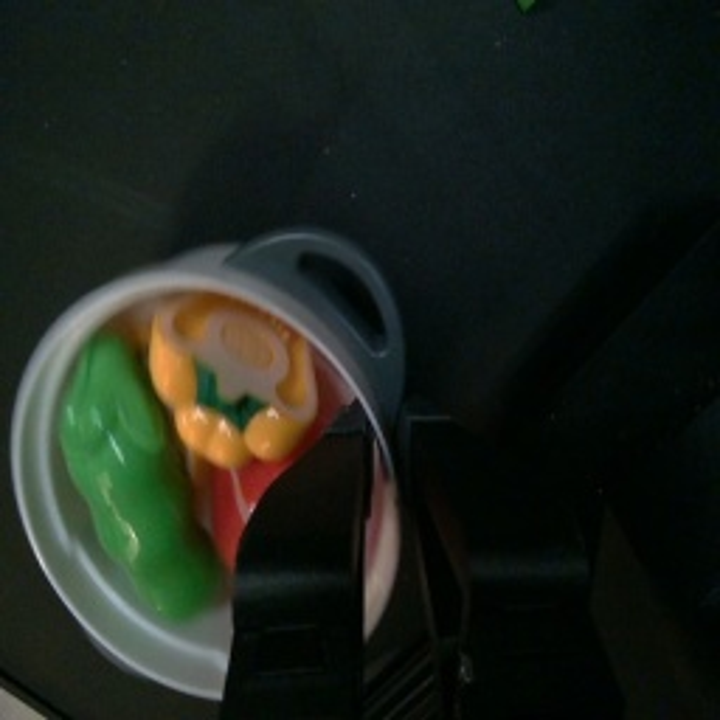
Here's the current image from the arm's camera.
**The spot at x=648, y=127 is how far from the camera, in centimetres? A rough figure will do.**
14 cm

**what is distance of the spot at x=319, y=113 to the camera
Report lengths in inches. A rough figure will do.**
6 in

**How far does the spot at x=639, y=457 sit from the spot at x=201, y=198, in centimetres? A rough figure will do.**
18 cm

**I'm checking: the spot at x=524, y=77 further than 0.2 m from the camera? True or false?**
false

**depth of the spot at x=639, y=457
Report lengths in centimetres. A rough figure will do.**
17 cm

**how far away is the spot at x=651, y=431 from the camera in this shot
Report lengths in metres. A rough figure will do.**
0.17 m

